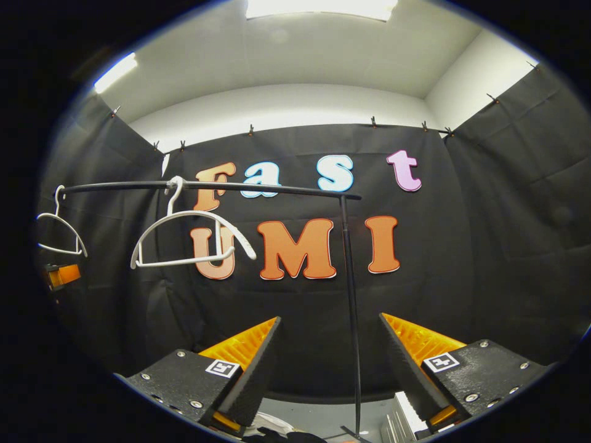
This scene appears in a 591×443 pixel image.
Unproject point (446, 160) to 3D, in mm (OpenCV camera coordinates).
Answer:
(1005, -495, 993)

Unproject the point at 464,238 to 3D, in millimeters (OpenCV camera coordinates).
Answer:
(973, 107, 830)

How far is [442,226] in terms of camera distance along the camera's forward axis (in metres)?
0.88

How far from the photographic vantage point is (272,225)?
1030mm

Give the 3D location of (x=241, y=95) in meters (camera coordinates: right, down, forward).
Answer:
(-0.762, -1.802, 1.953)

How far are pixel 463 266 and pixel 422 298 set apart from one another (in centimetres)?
33.4

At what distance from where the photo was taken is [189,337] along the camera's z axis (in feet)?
3.03

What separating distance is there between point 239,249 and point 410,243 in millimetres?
914

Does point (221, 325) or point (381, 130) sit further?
point (381, 130)

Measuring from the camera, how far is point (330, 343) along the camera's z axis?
838 mm

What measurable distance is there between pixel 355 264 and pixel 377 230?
0.760ft

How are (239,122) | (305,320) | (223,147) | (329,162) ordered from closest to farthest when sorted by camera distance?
(305,320)
(329,162)
(223,147)
(239,122)

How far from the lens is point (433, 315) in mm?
755

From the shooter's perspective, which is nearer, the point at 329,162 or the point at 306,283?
the point at 306,283

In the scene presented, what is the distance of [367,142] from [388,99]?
170.6 centimetres

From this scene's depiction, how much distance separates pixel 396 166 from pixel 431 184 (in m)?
0.25

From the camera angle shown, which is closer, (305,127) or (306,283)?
(306,283)

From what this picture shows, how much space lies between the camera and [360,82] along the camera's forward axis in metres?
1.97

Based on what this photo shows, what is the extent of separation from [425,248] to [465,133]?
104.7 centimetres

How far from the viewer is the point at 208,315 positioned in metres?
0.97

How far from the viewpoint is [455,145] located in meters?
0.99

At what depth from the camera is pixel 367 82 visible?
6.362 ft

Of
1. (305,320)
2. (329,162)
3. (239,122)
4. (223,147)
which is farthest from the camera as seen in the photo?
(239,122)
